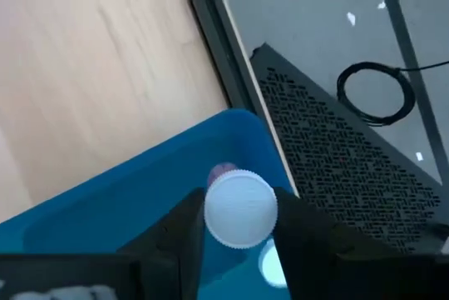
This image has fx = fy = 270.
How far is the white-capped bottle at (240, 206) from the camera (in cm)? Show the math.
True size ≈ 2.7 cm
Edge pixels: (240, 169), (240, 248)
Apparent size = 248 - 169 = 79 px
Depth = focal length * true size / apparent size = 270 * 2.7 / 79 = 9.2 cm
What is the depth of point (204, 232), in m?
0.094
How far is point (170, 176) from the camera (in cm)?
20.7
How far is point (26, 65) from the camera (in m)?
0.188
